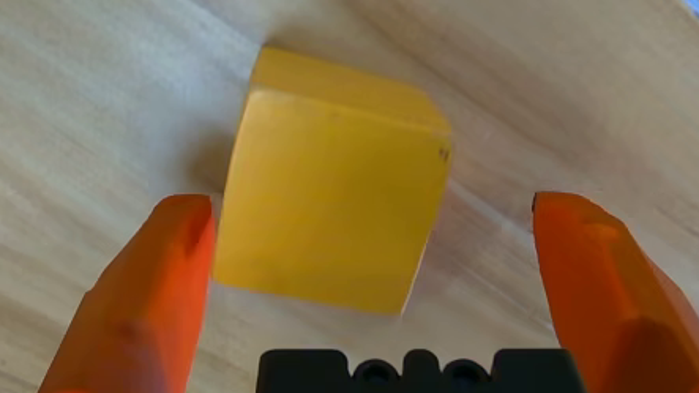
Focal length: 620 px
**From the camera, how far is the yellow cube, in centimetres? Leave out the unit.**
11.4

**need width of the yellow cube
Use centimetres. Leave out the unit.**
3.9

